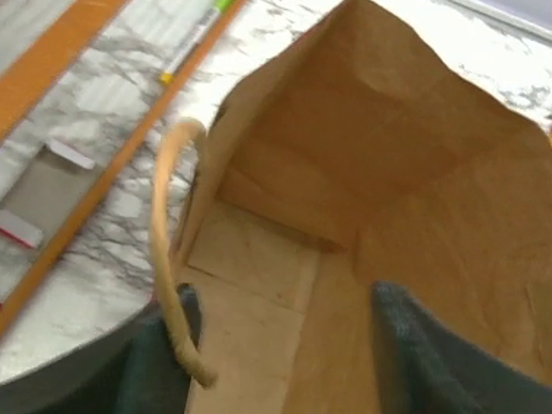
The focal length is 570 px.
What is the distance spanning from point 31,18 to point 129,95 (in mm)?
163

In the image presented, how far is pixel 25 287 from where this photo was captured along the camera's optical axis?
39.1cm

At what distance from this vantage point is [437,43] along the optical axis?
67.9 cm

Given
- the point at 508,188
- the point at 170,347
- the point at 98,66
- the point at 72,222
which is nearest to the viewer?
the point at 170,347

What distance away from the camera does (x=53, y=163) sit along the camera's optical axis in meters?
0.440

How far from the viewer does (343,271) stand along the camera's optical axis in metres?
0.455

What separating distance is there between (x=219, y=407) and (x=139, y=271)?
11.9cm

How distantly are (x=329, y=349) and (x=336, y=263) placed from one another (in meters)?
0.077

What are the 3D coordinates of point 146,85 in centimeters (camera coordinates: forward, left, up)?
(50.4, 11.1, 10.5)

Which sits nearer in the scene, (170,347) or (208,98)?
(170,347)

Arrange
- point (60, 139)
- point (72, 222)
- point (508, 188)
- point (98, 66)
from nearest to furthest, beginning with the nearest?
point (508, 188) < point (72, 222) < point (60, 139) < point (98, 66)

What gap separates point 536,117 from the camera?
0.704 meters

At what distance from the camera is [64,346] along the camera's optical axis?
40.7 cm

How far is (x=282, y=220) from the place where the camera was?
478mm

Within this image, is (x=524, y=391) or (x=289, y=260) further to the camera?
(x=289, y=260)

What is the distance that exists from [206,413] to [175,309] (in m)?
0.321

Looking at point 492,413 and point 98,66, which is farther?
point 98,66

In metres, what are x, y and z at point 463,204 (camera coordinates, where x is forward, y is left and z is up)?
(0.324, -0.108, 0.001)

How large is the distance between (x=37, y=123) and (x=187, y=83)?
0.437 ft

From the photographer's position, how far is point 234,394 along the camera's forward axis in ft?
1.383

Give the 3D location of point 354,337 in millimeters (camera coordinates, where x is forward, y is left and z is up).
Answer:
(404, -56, -94)

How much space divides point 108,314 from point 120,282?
26 millimetres

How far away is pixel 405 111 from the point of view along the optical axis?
30.4 cm
